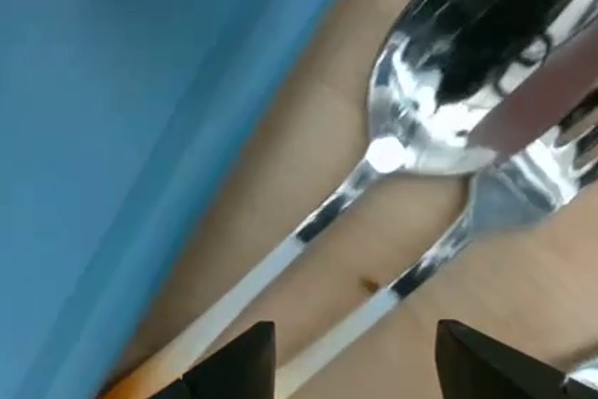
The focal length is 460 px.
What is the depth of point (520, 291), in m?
0.118
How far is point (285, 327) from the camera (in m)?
0.122
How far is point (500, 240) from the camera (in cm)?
11.6
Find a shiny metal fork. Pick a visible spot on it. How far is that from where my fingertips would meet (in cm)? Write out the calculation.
Where the fingertips would meet: at (353, 337), depth ≈ 10.9 cm
Shiny metal fork: at (524, 190), depth ≈ 11.1 cm
Forward = object depth - fingertip depth = 11.1 - 10.9 = 0.2 cm
Right of the fingertips ≈ 4.2 cm
Down from the fingertips ≈ -3.5 cm
Distance = √(forward² + right² + down²) = √(0.2² + 4.2² + (-3.5)²) = 5.5 cm
